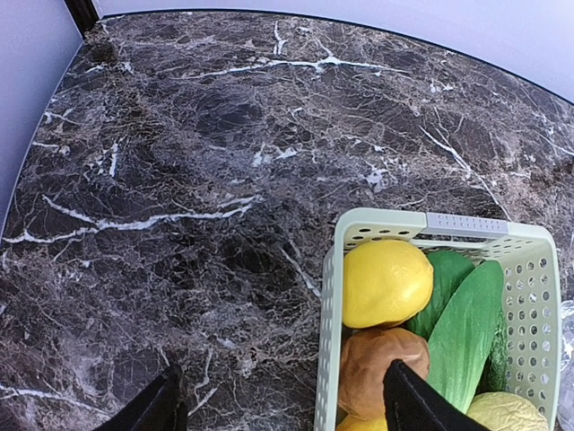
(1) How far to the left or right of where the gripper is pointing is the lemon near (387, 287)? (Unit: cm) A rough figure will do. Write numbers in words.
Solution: right by seven centimetres
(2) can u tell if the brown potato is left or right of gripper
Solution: right
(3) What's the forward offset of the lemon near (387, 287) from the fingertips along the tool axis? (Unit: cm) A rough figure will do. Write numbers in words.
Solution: nine centimetres
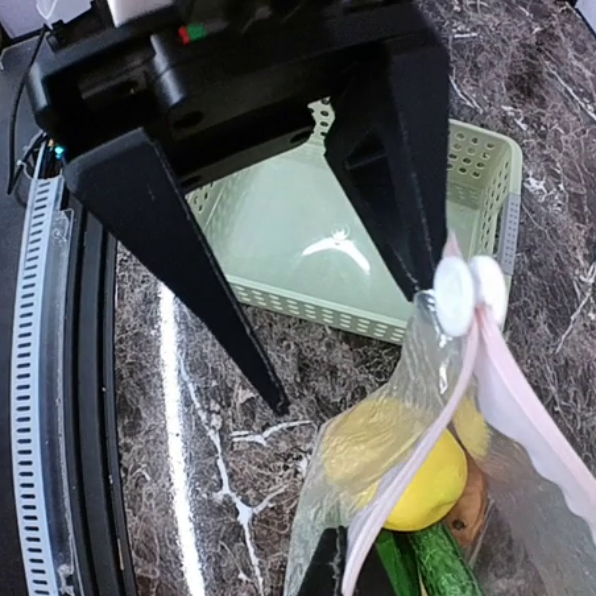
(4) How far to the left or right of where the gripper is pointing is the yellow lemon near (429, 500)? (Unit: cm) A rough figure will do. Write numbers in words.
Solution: right by four centimetres
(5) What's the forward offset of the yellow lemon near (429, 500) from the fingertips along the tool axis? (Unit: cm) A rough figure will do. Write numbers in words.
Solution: eight centimetres
